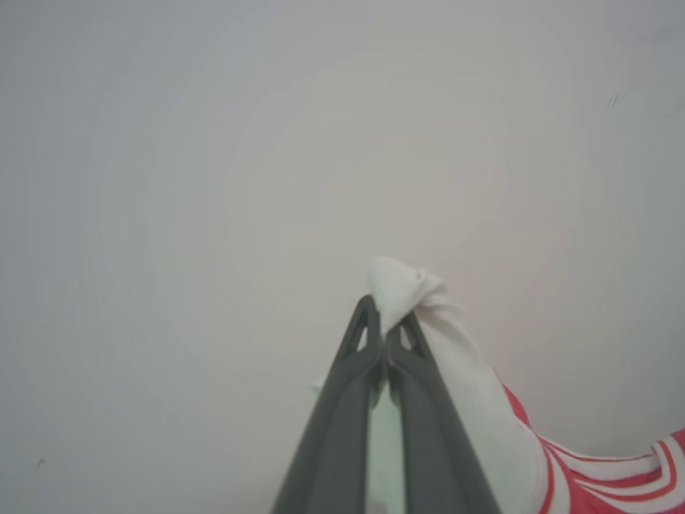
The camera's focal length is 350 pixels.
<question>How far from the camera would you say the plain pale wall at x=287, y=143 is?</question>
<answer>27.1 centimeters</answer>
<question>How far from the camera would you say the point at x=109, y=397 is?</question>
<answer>27.0 centimeters</answer>
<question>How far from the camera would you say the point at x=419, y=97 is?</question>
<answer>28.0 centimeters</answer>
